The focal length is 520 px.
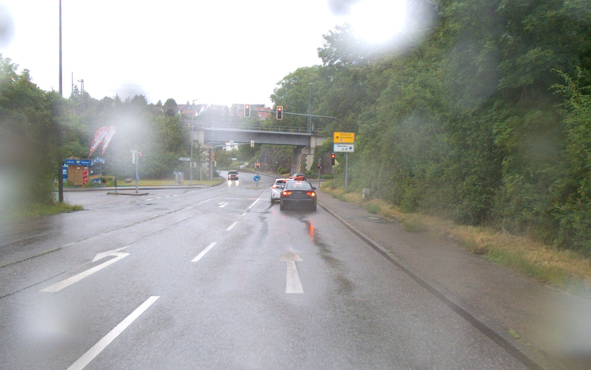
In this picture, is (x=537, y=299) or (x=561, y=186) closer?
(x=537, y=299)

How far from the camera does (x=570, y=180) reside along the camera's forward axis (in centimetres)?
979

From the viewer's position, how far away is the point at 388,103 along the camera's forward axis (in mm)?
29134

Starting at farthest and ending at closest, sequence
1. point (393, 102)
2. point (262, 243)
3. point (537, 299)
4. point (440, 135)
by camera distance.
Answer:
point (393, 102)
point (440, 135)
point (262, 243)
point (537, 299)

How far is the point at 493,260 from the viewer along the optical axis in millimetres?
10673

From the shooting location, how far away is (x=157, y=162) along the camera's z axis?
260 feet

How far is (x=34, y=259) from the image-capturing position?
9795 mm

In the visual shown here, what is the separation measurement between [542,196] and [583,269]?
2.63 m

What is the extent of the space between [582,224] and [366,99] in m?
37.5

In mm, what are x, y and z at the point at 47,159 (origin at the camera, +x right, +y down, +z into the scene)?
(-11074, -1062, 23455)

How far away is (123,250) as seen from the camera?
36.8 ft

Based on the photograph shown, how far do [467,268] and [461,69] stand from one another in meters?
7.71

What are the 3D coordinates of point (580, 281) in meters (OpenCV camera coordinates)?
(4.15, 1.34, 7.56)

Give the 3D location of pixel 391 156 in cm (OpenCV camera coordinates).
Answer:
(461, -133, 2493)

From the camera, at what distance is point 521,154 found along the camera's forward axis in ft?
40.5

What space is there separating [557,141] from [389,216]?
10.8m

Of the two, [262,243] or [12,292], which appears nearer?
[12,292]

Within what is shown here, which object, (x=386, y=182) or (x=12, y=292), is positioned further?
(x=386, y=182)

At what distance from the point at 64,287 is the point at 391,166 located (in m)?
20.1

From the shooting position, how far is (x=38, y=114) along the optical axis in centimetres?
2154

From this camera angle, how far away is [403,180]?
927 inches

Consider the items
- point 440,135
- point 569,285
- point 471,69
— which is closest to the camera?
point 569,285

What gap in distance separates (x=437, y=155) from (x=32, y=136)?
651 inches
